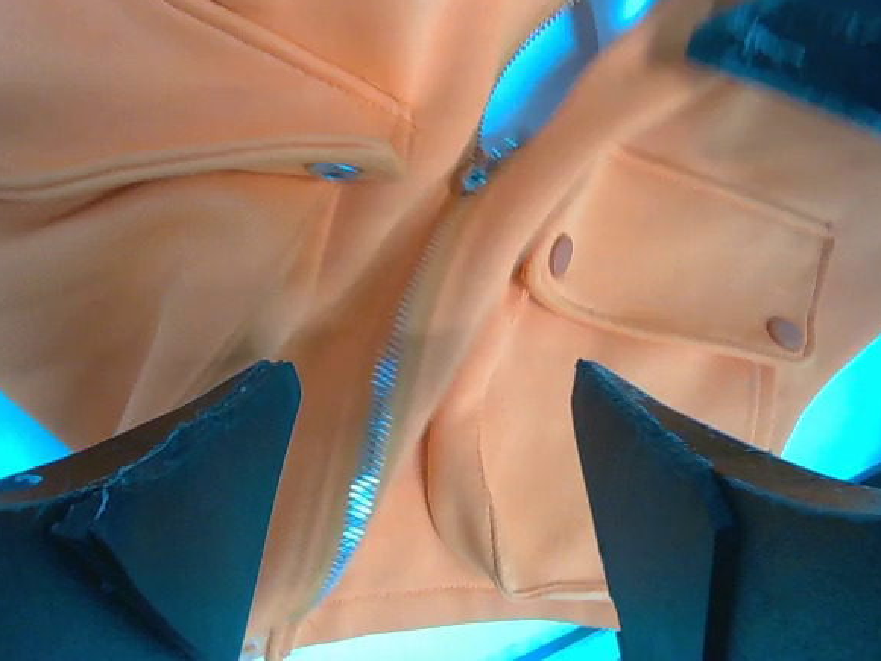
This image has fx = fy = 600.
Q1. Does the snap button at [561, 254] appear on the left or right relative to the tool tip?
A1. right

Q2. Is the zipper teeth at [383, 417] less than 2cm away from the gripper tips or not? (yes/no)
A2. no

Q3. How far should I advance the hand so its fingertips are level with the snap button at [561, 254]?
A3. 7.2cm

